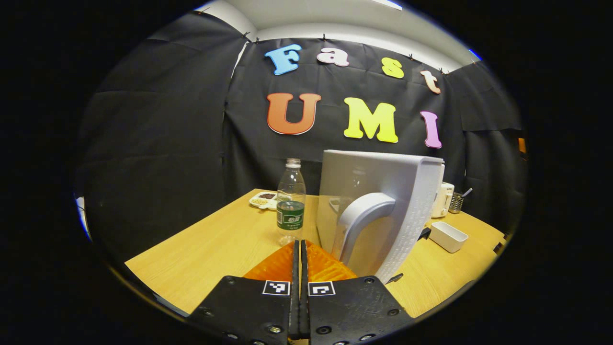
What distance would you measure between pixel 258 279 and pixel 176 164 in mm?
724

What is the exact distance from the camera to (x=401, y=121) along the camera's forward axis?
77.3 cm

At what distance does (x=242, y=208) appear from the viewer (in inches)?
19.35

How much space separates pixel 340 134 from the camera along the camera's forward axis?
0.801 metres

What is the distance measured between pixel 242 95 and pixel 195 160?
1.645ft

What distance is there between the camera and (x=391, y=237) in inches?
4.00

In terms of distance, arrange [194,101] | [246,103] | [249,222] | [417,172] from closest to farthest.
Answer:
[417,172]
[249,222]
[194,101]
[246,103]

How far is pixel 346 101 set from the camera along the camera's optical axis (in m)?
0.779

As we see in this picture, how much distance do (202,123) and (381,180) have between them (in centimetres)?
81.4

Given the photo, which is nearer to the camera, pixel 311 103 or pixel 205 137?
pixel 205 137

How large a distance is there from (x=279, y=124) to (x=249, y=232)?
2.120ft

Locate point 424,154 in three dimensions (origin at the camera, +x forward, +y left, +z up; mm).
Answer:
(750, -770, 151)

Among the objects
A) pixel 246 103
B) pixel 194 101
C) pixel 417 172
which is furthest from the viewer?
pixel 246 103

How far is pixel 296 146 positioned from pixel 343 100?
417 mm

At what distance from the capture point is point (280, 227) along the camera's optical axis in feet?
1.007

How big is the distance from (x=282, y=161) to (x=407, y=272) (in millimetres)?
757

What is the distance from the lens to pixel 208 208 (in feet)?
2.305

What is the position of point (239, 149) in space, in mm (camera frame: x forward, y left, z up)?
(793, 364, 163)

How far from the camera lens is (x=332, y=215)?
0.865ft

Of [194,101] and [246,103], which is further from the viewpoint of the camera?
[246,103]

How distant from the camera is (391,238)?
10.2cm

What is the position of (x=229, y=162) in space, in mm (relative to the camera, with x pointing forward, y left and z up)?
(794, 423, 79)
